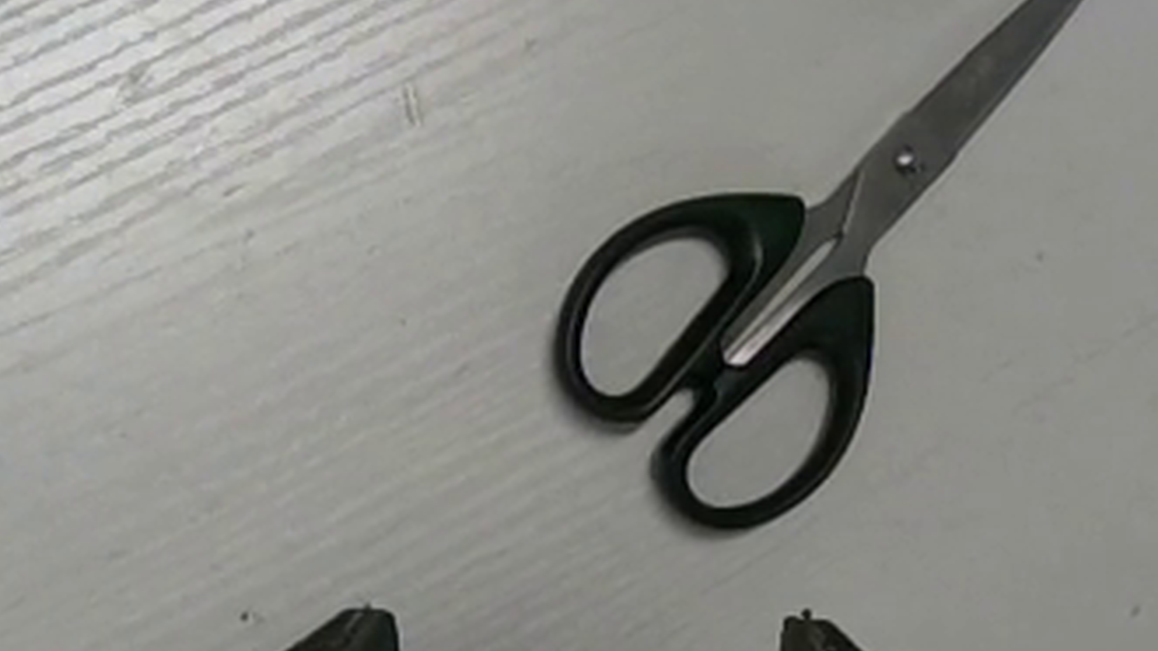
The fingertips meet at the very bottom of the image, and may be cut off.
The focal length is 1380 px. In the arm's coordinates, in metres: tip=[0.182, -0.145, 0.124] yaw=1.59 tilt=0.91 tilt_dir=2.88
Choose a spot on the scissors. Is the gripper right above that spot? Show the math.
Scissors: pixel (792, 302)
Going straight down, the gripper lands at: (401, 569)
Offset right in the image: about 0.078 m
Offset up in the image: about 0.052 m
Image right, in the arm's axes = (cos(yaw), sin(yaw)) = (cos(1.59), sin(1.59)) = (-0.019, 1.000)
Image up, in the arm's axes = (-sin(yaw), cos(yaw)) = (-1.000, -0.019)
Move = offset right * image right + offset up * image up = 0.078 * (-0.019, 1.000) + 0.052 * (-1.000, -0.019) = (-0.053, 0.077) m
Target = tip + move = (0.182, -0.145) + (-0.053, 0.077) = (0.129, -0.068) m
Distance to move = sqrt((-0.053)^2 + 0.077^2) = 0.093 m
Lined up (within 0.02 m)? 0.093 >= 0.02, so no
